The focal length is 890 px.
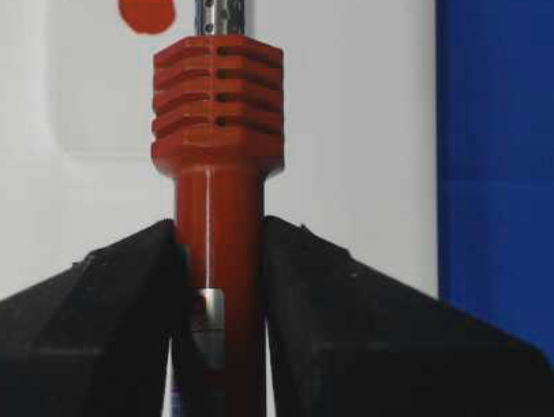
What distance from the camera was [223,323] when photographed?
146 mm

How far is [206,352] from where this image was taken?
145 mm

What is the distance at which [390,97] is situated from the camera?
1.104 feet

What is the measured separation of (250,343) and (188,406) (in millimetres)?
14

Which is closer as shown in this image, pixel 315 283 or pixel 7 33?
pixel 315 283

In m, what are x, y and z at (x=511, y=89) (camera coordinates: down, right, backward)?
(-0.046, 0.091, -0.353)

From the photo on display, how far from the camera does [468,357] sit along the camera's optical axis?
8.2 centimetres

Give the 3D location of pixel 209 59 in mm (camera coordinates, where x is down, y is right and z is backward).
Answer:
(-26, -12, -153)

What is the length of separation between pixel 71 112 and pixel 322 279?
211mm

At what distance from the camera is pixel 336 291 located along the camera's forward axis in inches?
4.15

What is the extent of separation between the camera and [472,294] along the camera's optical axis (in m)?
0.34

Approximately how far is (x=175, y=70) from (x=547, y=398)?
9.5 cm

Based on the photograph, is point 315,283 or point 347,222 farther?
point 347,222

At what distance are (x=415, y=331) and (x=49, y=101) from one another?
0.24 metres

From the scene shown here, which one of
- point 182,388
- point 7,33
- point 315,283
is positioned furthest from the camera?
point 7,33

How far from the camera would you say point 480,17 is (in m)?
0.35

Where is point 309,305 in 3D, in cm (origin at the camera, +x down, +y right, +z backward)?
(1.1, 0.4, -10.0)

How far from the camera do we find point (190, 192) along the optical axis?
5.99 inches

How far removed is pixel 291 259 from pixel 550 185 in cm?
25.5

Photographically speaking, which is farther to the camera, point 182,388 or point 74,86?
point 74,86

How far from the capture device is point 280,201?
324 mm

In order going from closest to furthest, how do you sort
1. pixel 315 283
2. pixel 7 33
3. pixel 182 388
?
pixel 315 283, pixel 182 388, pixel 7 33

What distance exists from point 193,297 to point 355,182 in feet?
0.63
